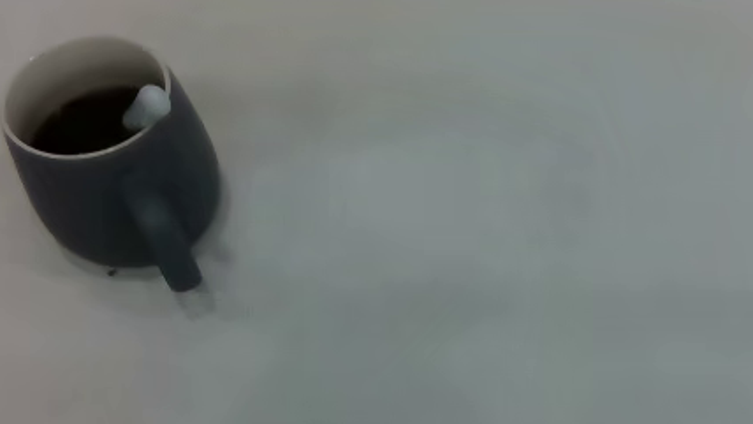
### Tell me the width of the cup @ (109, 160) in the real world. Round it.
9 cm

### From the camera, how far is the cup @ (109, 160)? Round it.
50 cm

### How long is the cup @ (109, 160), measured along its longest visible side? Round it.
13 cm

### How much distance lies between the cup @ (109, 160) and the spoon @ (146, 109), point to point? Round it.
3 cm

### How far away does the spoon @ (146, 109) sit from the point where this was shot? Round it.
51 cm

